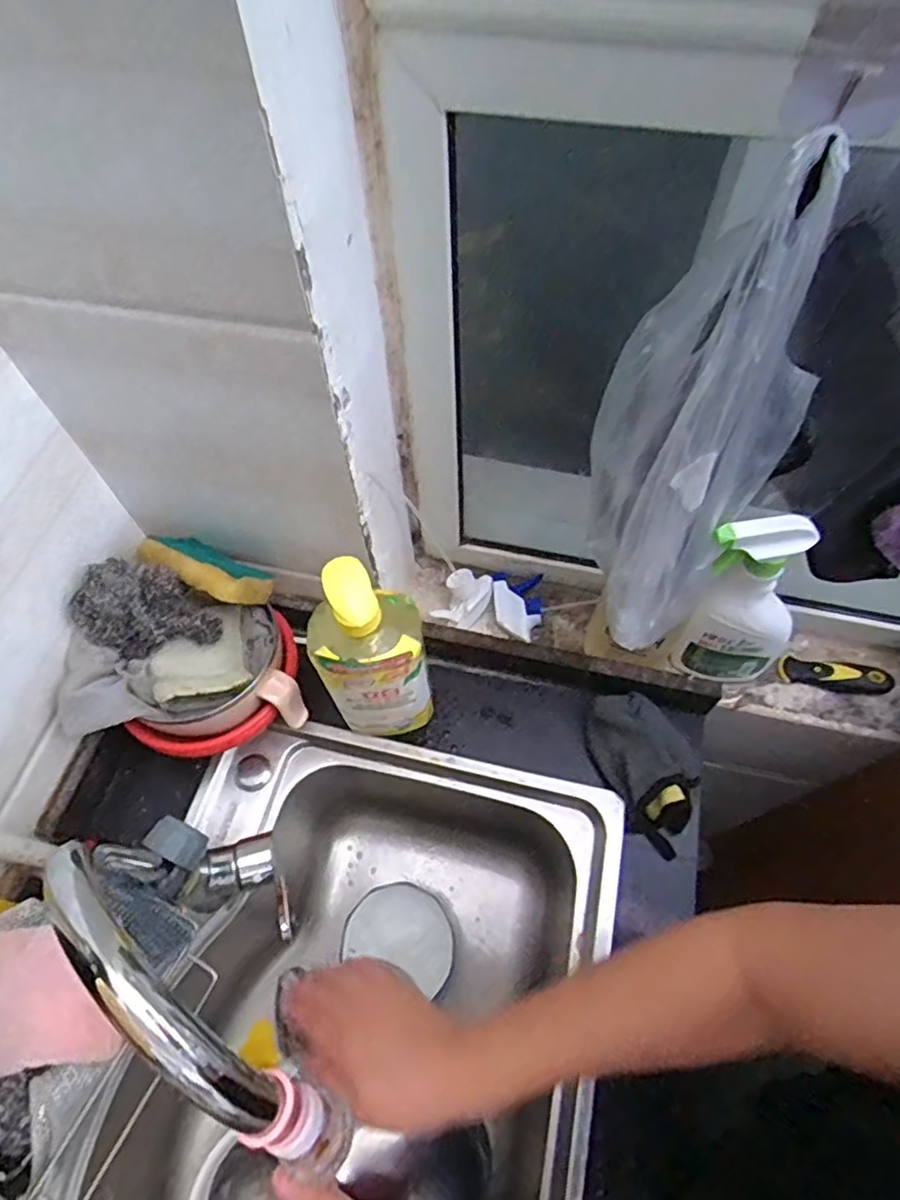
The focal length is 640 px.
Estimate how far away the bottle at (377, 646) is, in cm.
56.5
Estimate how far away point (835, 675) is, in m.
0.659
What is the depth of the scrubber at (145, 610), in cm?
58.6
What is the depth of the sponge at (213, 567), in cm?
59.9
